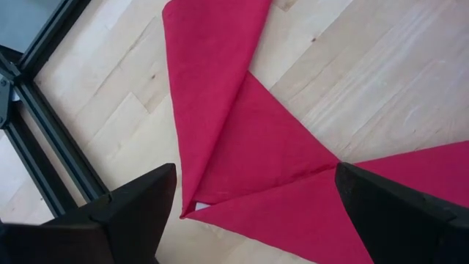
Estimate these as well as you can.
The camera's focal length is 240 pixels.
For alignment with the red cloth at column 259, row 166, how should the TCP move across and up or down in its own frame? right 1 centimetre / down 6 centimetres
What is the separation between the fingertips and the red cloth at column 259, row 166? 14 centimetres
